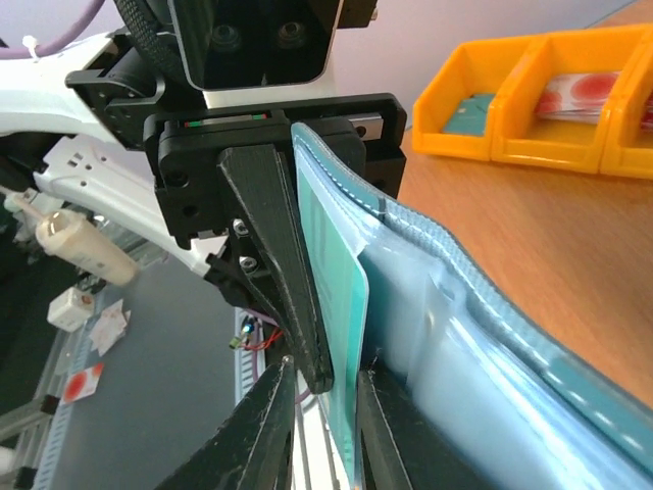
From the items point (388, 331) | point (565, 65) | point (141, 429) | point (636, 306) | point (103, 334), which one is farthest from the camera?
point (103, 334)

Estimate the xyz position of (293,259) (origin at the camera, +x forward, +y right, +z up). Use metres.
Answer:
(0.121, -0.009, -0.005)

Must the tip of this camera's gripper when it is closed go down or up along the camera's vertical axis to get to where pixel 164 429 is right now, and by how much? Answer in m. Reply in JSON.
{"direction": "down", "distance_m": 0.217}

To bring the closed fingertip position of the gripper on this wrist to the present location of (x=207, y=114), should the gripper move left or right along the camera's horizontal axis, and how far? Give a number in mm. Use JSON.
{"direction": "left", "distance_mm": 43}

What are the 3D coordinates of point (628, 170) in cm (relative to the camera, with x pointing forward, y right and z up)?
(40.0, 30.7, 7.2)

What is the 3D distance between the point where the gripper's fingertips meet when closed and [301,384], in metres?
0.411

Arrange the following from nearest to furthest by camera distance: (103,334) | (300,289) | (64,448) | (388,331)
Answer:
(388,331), (300,289), (64,448), (103,334)

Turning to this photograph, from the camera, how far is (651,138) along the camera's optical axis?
16.99 inches

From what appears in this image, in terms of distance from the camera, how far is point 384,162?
0.171 metres

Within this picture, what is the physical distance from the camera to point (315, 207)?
10.1 centimetres

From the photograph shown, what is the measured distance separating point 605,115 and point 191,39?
1.429 feet

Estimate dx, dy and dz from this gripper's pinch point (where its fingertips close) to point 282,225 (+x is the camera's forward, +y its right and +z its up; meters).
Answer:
(0.029, -0.013, 0.039)

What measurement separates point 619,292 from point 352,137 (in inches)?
13.99

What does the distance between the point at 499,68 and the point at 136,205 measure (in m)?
0.526

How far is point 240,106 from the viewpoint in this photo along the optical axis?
0.484 feet

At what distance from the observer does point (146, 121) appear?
0.494 ft

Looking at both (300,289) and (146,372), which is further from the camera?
(146,372)

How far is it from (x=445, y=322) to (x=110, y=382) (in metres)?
0.718

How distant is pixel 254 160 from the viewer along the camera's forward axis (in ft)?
0.434

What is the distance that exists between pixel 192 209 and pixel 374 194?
95 mm

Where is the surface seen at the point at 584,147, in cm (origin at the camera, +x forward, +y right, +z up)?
(42.3, 27.7, 10.0)

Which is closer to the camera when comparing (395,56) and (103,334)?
(395,56)

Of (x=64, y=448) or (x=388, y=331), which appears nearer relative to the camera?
(x=388, y=331)

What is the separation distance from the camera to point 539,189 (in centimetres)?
47.3

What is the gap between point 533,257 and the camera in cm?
42.7

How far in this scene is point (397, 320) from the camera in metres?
0.079

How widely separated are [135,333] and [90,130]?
504 mm
